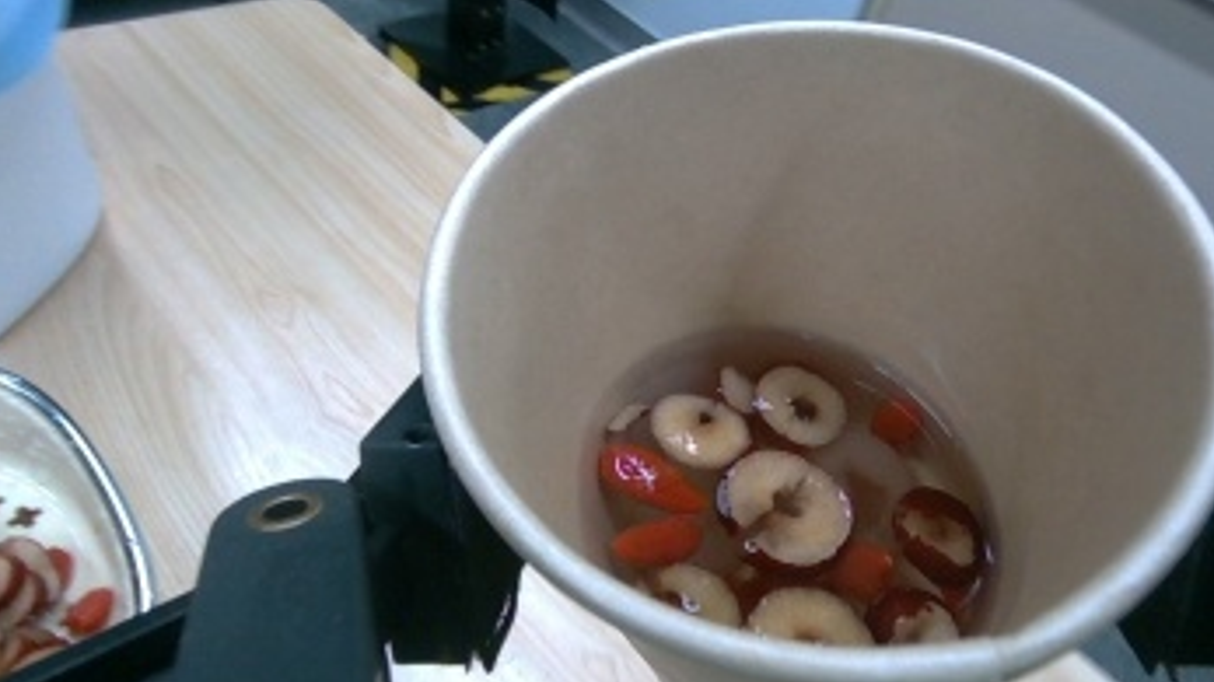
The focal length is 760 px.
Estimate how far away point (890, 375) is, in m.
0.14
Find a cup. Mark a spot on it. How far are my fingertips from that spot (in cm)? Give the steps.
Where the fingertips would meet: at (782, 348), depth ≈ 11.2 cm
Cup: at (851, 183), depth ≈ 11.3 cm
Ahead = object depth - fingertip depth = 11.3 - 11.2 = 0.1 cm
Right of the fingertips ≈ 1.0 cm
Down from the fingertips ≈ -2.4 cm
Total distance = sqrt(ahead^2 + right^2 + down^2) = sqrt(0.1^2 + 1.0^2 + (-2.4)^2) = 2.6 cm
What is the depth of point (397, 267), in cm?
45.2
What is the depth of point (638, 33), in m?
1.80
